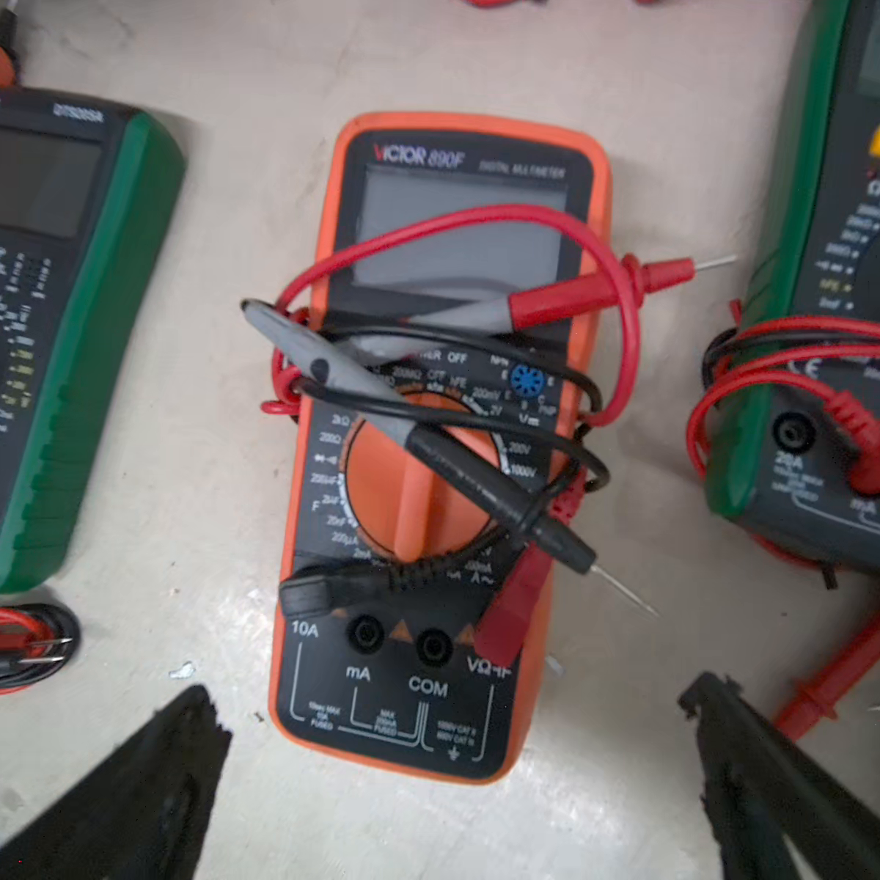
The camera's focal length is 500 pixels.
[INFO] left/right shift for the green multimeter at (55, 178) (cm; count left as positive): 14.8
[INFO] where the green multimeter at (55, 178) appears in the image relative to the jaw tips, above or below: above
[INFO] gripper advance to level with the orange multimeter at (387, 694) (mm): 30
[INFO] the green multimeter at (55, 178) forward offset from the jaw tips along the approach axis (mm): 138
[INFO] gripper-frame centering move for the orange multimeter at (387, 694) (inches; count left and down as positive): 0.8, 1.3
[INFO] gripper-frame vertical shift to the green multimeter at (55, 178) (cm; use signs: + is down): -8.6
